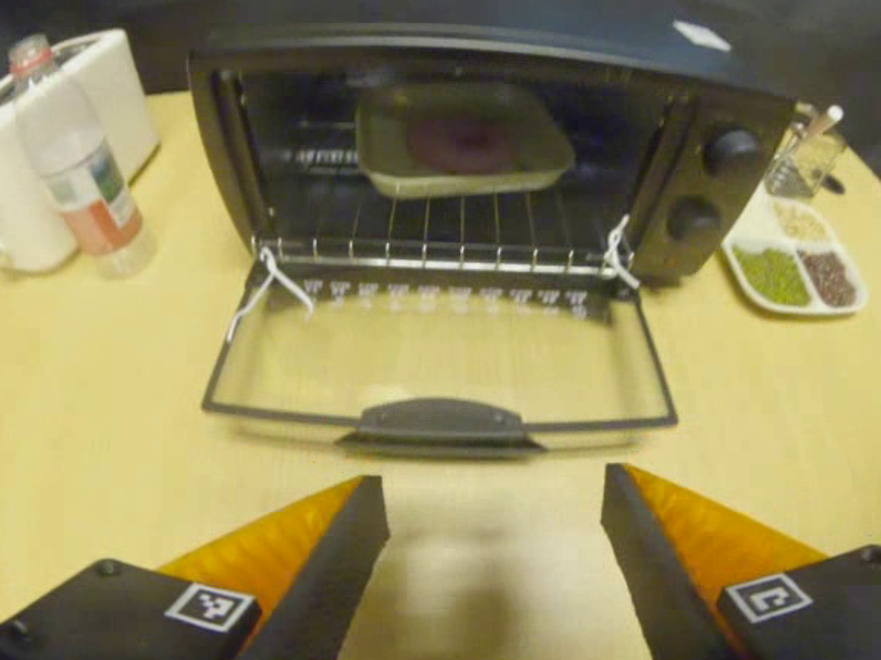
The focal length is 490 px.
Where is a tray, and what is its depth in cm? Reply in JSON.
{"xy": [395, 168], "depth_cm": 34.3}
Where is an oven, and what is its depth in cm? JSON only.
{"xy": [436, 329], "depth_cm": 33.1}
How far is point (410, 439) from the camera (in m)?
0.24
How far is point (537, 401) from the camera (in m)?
0.30
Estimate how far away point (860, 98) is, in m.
0.54
